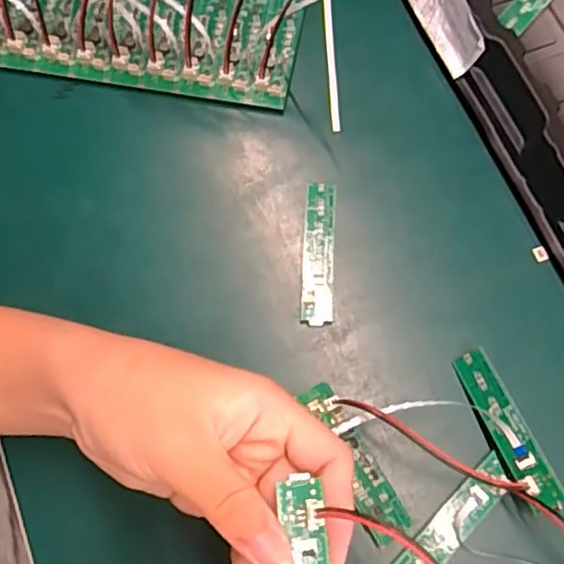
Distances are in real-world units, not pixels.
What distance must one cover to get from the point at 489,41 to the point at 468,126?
51 millimetres

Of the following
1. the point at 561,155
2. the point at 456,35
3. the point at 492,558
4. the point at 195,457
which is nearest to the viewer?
the point at 195,457

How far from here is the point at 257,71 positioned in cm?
37.5

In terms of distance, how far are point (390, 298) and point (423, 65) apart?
15.7cm

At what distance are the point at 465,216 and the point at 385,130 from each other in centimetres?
7.3

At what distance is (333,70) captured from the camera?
0.37 m

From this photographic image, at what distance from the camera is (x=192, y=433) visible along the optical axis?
0.705 feet

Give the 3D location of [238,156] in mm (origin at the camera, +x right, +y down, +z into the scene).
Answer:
(-26, -74, 370)

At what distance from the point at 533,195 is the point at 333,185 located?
11.4 cm

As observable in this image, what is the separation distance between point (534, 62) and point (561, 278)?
0.14 m

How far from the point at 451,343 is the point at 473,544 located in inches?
4.00

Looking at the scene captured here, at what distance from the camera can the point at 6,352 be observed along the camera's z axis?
25.0cm

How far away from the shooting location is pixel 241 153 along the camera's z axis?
0.37 metres

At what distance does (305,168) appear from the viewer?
370mm

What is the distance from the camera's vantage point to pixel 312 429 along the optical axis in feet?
0.76

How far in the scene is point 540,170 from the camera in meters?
0.34

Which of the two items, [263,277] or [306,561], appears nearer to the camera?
[306,561]

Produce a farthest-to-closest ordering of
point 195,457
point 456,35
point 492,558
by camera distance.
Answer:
point 456,35
point 492,558
point 195,457

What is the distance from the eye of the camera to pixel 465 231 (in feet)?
1.17

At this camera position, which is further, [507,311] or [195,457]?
[507,311]

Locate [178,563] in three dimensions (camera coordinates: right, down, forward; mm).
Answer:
(-51, 139, 305)

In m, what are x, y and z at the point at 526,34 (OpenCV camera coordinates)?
(0.150, -0.151, 0.379)
